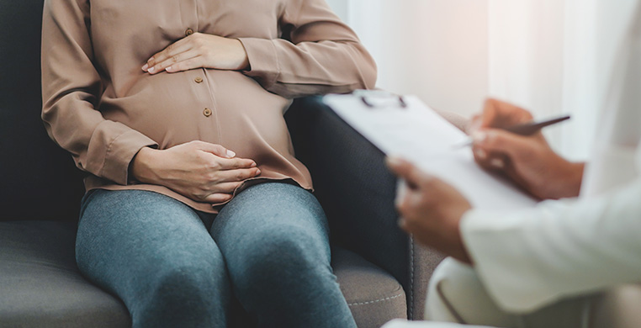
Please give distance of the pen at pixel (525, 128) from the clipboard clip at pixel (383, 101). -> The estimated distance from the clipboard clip at pixel (383, 101) to the pen at pixel (525, 128) is 7.2 in.
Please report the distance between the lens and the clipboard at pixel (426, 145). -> In camera coordinates, the clipboard at pixel (426, 145) has a depth of 42.4 in.
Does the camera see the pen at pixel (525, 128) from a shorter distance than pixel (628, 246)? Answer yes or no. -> No.
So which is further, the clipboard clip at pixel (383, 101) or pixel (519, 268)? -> As for the clipboard clip at pixel (383, 101) and pixel (519, 268), the farther away is the clipboard clip at pixel (383, 101).
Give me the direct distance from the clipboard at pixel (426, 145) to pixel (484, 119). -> The actual distance between the clipboard at pixel (426, 145) and pixel (484, 119) is close to 3.1 in.
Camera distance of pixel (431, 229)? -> From the look of it, pixel (431, 229) is 39.0 in from the camera.
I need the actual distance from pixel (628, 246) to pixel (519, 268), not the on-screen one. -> distance from pixel (628, 246) to pixel (519, 268) is roughly 4.3 in
